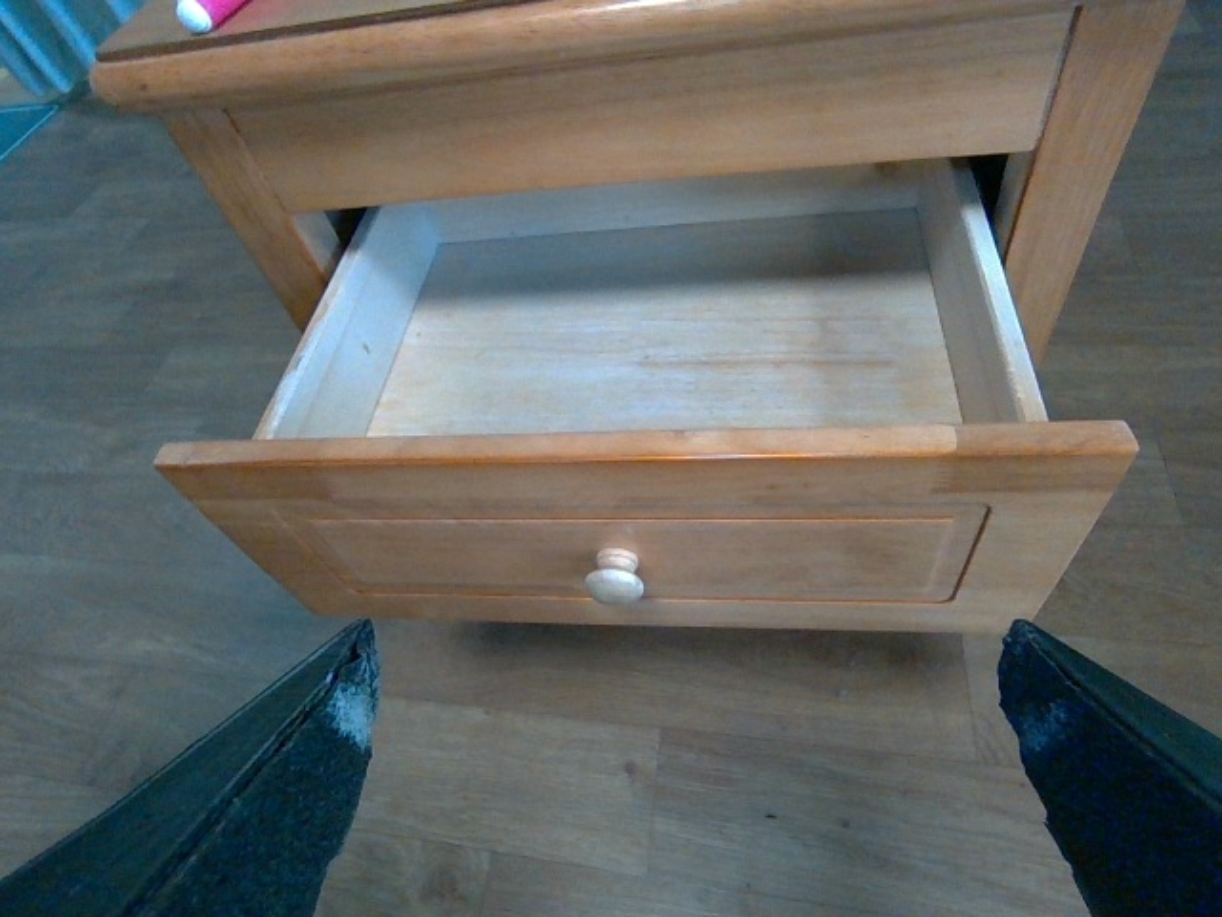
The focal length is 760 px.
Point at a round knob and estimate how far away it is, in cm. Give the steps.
Pixel: (613, 583)
Edges: (614, 549), (614, 604)
Span in the image = 604 − 549 = 55 px
True span ≈ 2.4 cm
Distance = focal length × true span / span in the image = 760 × 2.4 / 55 = 33.2 cm
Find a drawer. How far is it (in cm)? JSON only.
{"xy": [749, 386], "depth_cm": 42.2}
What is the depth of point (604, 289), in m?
0.49
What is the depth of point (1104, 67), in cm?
30.1
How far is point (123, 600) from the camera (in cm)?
79.0
